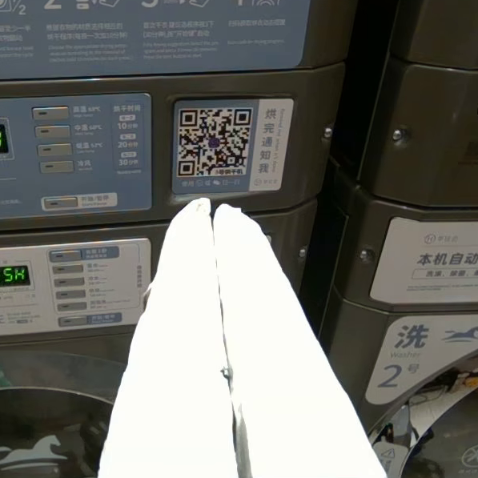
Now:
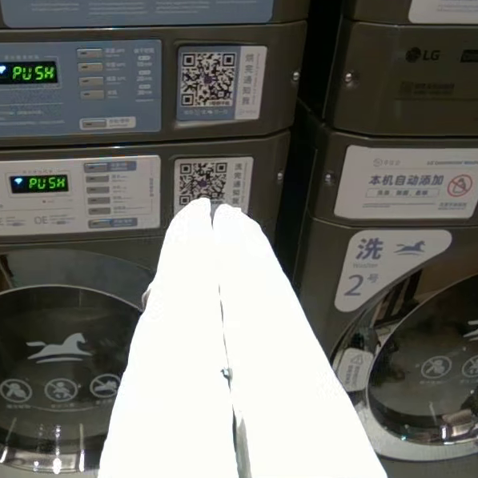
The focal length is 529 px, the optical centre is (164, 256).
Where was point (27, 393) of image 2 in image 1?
out of view
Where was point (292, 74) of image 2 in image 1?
[323, 130]
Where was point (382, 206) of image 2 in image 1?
[431, 289]
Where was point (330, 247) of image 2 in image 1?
[363, 333]
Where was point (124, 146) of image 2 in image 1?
[102, 229]
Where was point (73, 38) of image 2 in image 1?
[27, 93]
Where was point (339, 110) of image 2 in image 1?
[382, 175]
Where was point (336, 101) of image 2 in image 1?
[379, 163]
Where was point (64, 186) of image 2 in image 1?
[24, 279]
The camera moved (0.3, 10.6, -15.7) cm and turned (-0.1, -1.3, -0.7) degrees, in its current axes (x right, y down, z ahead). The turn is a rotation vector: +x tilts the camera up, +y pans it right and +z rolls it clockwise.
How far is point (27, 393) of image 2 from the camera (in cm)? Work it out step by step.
Match in image 1: out of view, so can't triangulate
Estimated depth ≈ 88.1 cm
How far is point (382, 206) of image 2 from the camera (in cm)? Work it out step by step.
Match in image 1: (431, 289)
Lens distortion: small
Without the rotation = (431, 289) rotated by (0.1, 1.3, 0.7) degrees = (446, 292)
Parallax in y = 292 - 206 = 86 px
Pixels from centre = 292 - 256 = 36 px
Depth = (focal length · move down - pixels from centre · move ahead) / parallax = (529 · 10.6 - 36 · (-15.7)) / 86 = (5607.4 - (-565.2)) / 86 = 6172.6 / 86 = 71.8 cm
